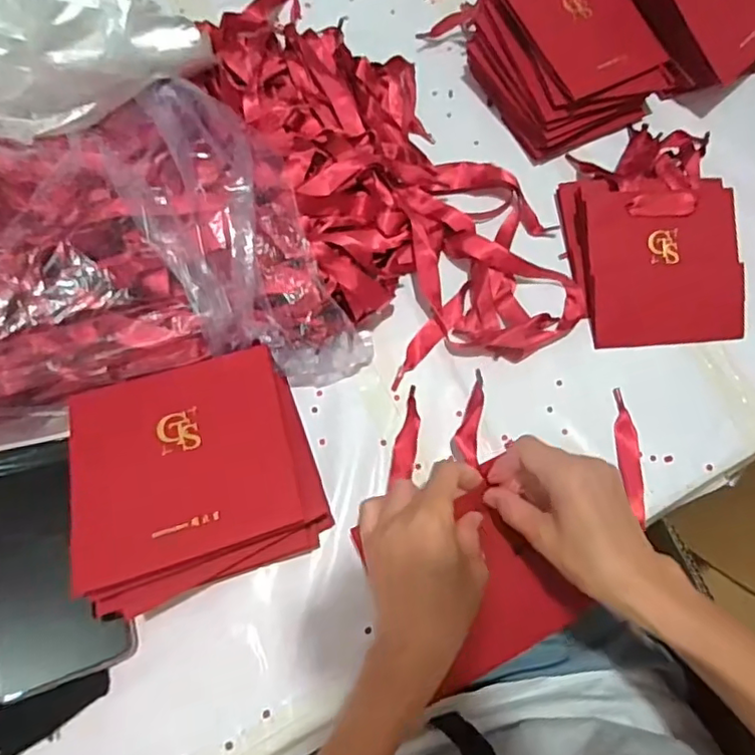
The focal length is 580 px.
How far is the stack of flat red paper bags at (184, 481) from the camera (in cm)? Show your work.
Edges: (70, 562), (321, 478)
True size ≈ 19.6 cm
Size in pixels = √((321 − 70)² + (562 − 478)²) = 265 px
Distance from the camera = focal length × true size / size in pixels = 580 × 19.6 / 265 = 42.9 cm
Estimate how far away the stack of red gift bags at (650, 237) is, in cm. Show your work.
Edges: (646, 126), (646, 346)
True size ≈ 21.1 cm
Size in pixels = 346 − 126 = 220 px
Distance from the camera = focal length × true size / size in pixels = 580 × 21.1 / 220 = 55.6 cm
